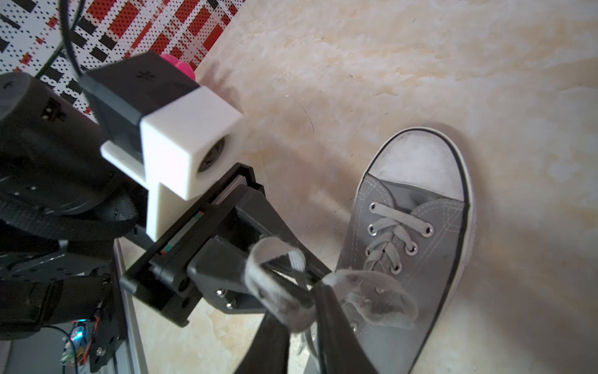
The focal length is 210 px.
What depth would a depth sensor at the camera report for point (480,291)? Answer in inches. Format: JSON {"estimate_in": 6}
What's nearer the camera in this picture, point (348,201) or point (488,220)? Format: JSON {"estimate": "point (488,220)"}
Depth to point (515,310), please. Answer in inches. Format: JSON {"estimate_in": 6}
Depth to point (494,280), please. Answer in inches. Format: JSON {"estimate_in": 6}
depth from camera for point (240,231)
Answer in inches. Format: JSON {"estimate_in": 6}
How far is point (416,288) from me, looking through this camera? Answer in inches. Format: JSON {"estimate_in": 6}
